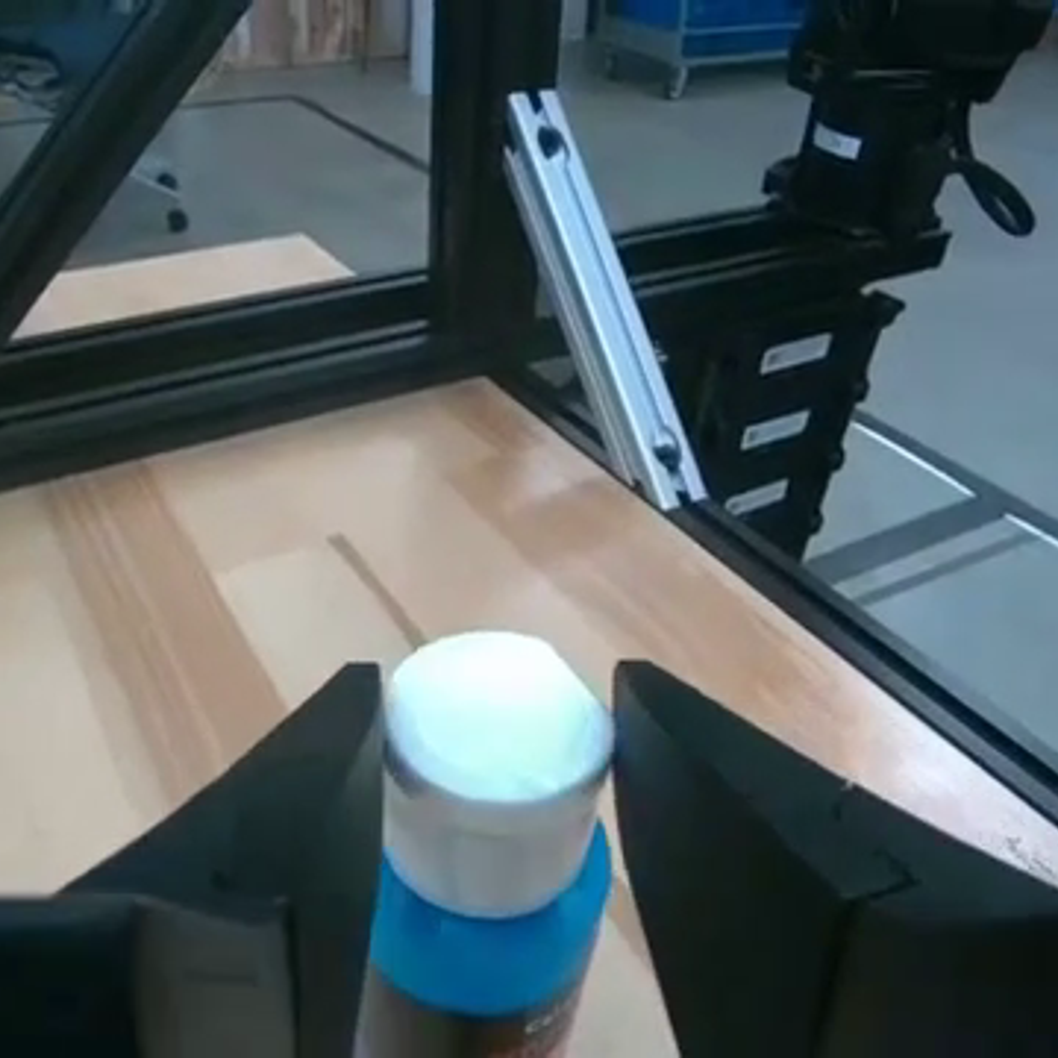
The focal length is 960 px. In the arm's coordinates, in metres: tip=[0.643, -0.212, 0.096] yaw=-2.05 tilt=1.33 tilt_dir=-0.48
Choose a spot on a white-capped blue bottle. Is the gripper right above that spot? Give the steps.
White-capped blue bottle: pixel (498, 724)
Going straight down, the gripper lands at: (511, 704)
Gap right in the image ~ -0.001 m
Gap up in the image ~ -0.006 m
Image right, in the arm's axes = (cos(yaw), sin(yaw)) = (cos(-2.05), sin(-2.05)) = (-0.461, -0.887)
Image up, in the arm's axes = (-sin(yaw), cos(yaw)) = (0.887, -0.461)
Move = gap right * image right + gap up * image up = -0.001 * (-0.461, -0.887) + (-0.006) * (0.887, -0.461) = (-0.005, 0.004) m
New position = tip + move = (0.643, -0.212) + (-0.005, 0.004) = (0.638, -0.208) m
Length of the move = sqrt((-0.005)**2 + 0.004**2) = 0.006 m
Lined up (within 0.02 m)? 0.006 < 0.02, so yes
